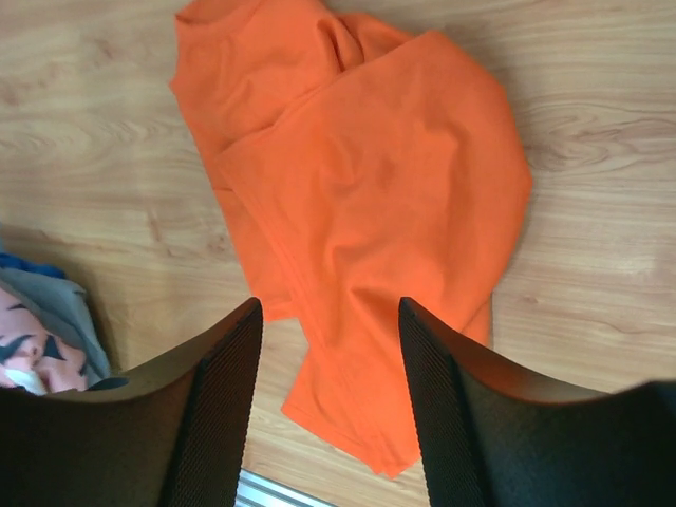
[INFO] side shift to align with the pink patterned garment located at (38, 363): 12 inches to the left.
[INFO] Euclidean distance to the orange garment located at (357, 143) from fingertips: 6 inches.
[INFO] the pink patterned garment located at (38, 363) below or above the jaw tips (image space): Below.
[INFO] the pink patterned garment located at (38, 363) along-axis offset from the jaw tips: 4 inches.
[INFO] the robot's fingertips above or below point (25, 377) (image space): Above.
